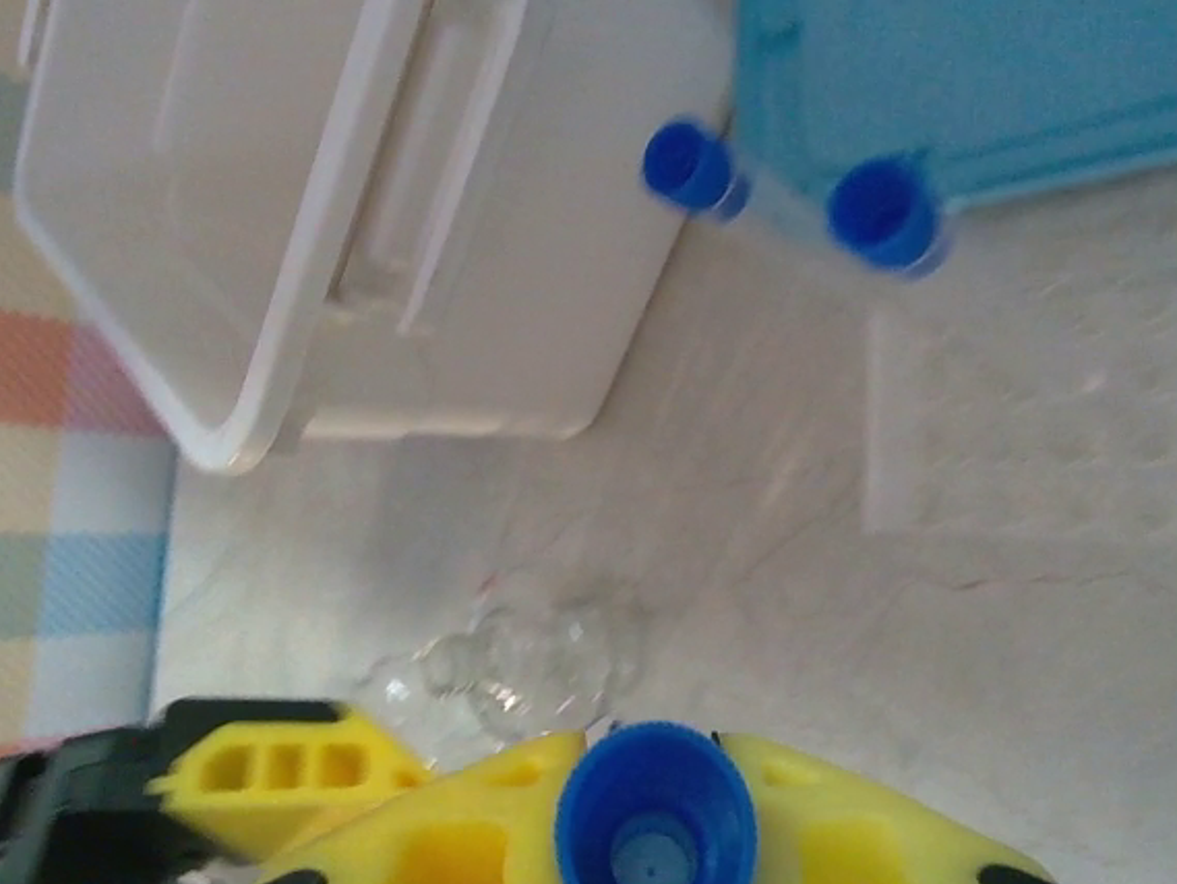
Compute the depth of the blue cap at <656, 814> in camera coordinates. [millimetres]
73 mm
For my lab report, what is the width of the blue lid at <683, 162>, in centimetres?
1.7 cm
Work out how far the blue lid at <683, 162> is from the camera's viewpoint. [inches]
6.0 in
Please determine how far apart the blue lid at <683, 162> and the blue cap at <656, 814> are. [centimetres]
11.9 cm
